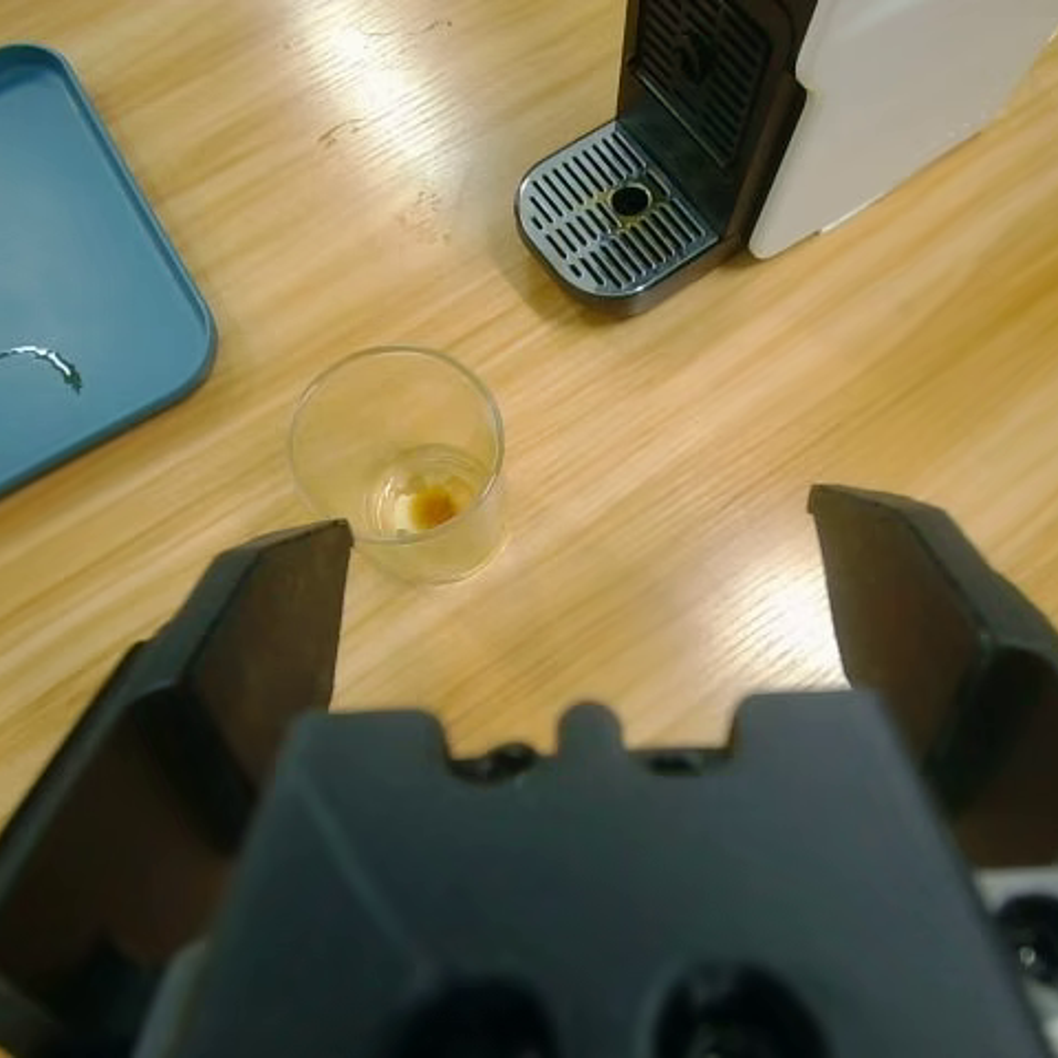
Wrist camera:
**Question:** Find the distance between the tray and the camera. Measure in inches.
**Answer:** 12.1 in.

**Question:** how wide would u say the perforated metal drip grate at 605,214 is
Measure in inches.
**Answer:** My estimate is 3.2 in.

**Question:** which one closer to camera, the coffee machine at 770,115 or the perforated metal drip grate at 605,214?
**Answer:** Looks like the coffee machine.

**Question:** Let me check the distance from the tray at 31,318 to the perforated metal drip grate at 605,214. Measure in inches.
**Answer:** 10.9 in

